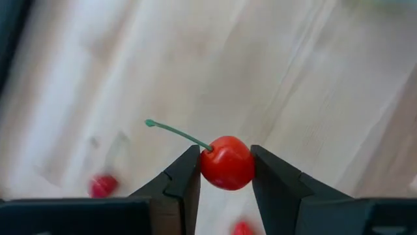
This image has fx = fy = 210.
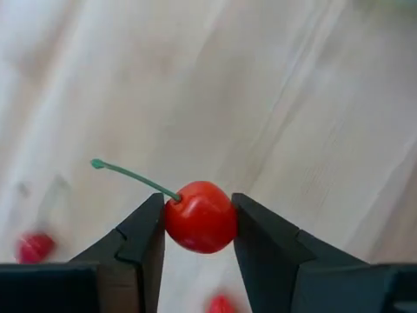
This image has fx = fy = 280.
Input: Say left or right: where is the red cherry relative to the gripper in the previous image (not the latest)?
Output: Left.
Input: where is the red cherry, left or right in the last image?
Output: Left.
